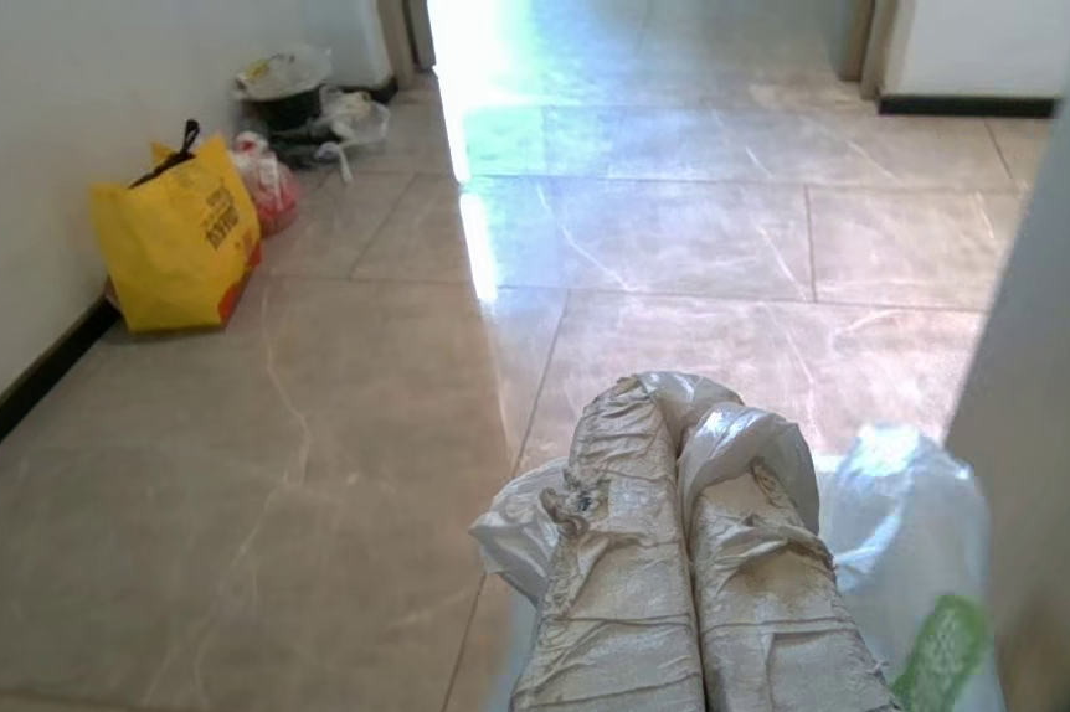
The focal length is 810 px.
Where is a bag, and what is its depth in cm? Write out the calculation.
Pixel: (175, 221)
Opposite edges: (153, 145), (205, 326)
Size in the image = sqrt((205 - 153)**2 + (326 - 145)**2) = 188 px
Actual size ~ 30.6 cm
Distance = focal length * actual size / size in the image = 810 * 30.6 / 188 = 131.8 cm
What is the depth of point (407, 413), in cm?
118.5
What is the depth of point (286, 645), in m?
0.911
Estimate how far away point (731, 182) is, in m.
1.665
